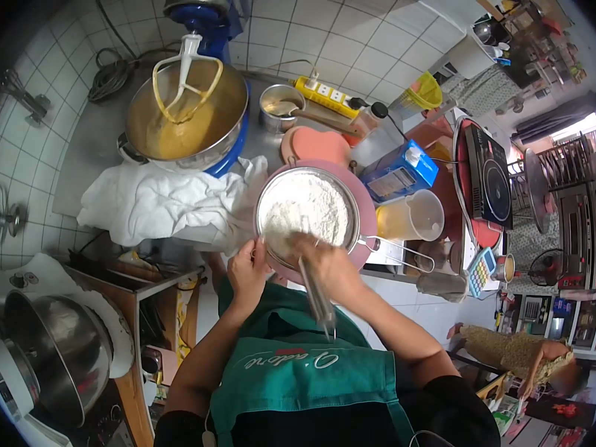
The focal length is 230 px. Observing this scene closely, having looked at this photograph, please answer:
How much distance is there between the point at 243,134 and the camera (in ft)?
1.736

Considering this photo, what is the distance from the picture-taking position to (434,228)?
45.2 centimetres

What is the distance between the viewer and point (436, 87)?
3.975 ft

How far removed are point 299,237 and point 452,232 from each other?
838 mm

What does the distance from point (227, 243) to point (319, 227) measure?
0.202 metres

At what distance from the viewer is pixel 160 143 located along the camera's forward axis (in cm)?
39.7

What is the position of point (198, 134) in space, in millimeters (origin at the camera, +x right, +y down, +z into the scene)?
(-210, -188, 425)

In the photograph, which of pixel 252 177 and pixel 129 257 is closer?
pixel 252 177

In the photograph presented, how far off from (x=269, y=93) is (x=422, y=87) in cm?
140.5

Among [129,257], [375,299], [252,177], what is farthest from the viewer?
[129,257]

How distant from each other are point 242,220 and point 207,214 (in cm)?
7.7

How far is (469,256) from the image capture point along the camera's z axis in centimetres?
58.9

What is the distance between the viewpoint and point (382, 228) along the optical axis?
551 mm

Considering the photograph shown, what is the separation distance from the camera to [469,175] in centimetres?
61.6

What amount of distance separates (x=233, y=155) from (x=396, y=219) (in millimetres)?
427

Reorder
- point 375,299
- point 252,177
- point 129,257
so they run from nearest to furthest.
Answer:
point 375,299 → point 252,177 → point 129,257

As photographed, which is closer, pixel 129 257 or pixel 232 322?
pixel 232 322

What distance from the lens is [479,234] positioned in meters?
0.604

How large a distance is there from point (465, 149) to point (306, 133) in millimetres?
583

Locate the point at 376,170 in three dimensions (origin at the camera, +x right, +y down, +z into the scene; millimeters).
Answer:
(179, -122, 492)

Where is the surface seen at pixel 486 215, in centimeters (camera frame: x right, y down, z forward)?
(60.5, -2.8, 54.9)

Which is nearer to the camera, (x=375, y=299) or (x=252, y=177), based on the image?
(x=375, y=299)

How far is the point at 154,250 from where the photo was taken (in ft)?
3.451
